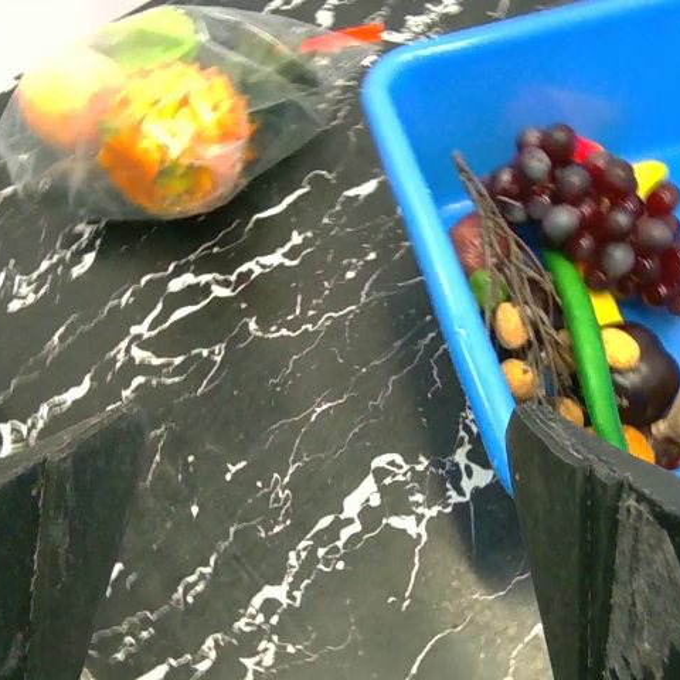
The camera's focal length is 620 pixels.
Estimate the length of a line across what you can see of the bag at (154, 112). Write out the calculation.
Physical span ≈ 25.6 cm
Edges: (4, 112), (333, 112)
Span in the image = 333 - 4 = 329 px
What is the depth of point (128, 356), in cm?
44.2
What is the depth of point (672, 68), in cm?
41.9
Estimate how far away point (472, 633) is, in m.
0.330
